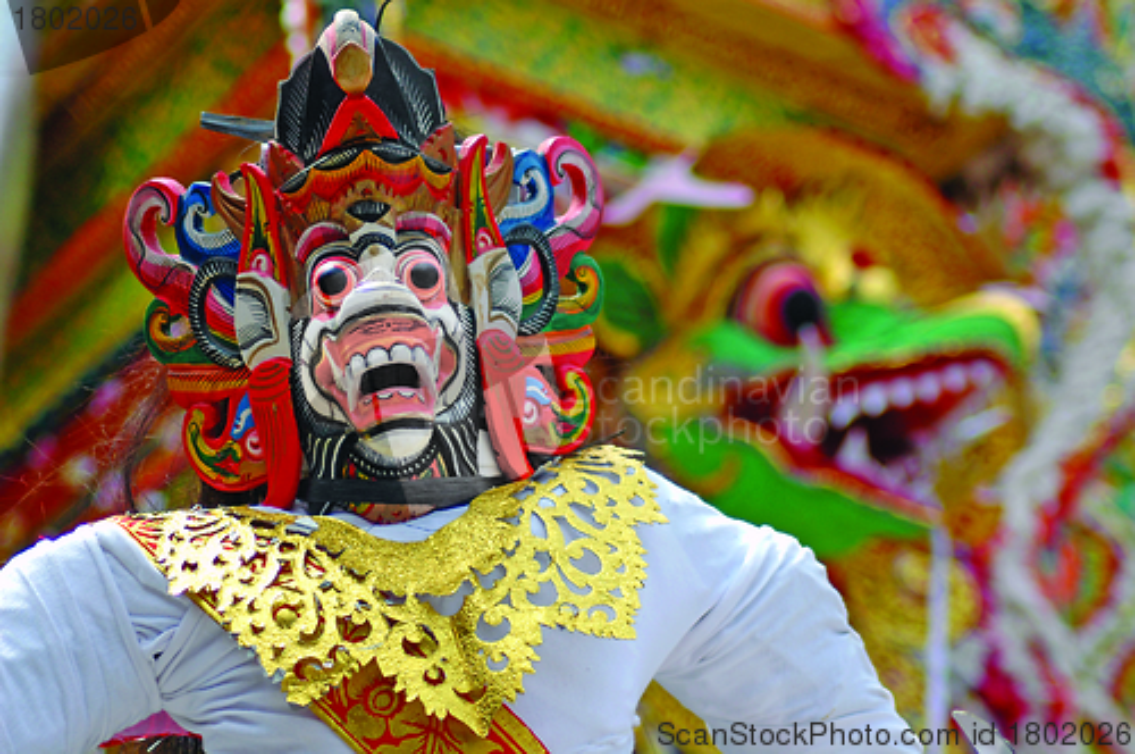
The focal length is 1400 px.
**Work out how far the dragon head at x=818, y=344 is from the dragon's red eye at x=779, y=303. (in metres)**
My estimate is 0.06 m.

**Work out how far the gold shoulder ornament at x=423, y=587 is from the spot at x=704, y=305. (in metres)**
My estimate is 0.58 m.

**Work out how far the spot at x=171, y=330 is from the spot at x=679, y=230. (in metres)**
My estimate is 0.60 m.

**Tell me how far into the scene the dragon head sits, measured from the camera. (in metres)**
1.58 m or so.

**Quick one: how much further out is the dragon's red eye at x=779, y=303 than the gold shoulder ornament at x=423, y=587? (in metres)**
Close to 0.46 m.

